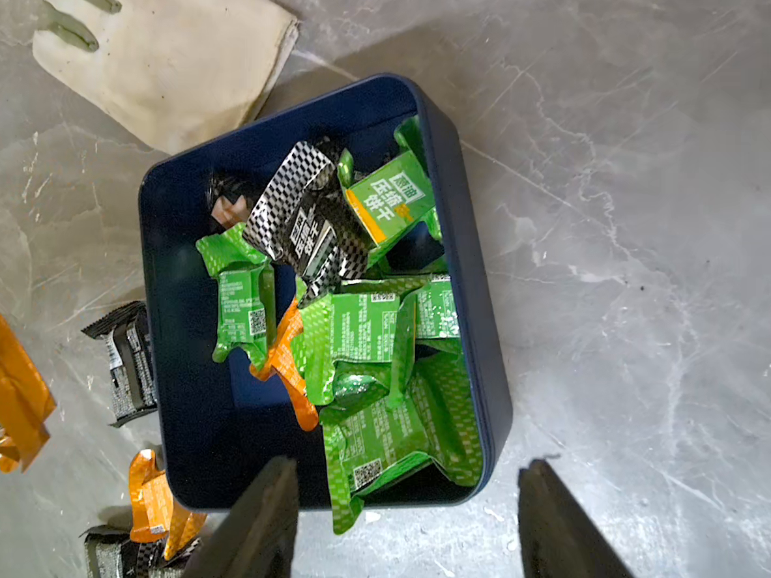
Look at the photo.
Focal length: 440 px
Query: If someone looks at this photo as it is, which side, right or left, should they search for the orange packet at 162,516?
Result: left
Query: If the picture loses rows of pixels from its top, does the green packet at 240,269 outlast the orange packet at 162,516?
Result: no
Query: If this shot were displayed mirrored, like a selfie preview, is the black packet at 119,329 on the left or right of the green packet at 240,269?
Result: right
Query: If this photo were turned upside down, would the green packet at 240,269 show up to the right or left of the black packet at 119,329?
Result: left
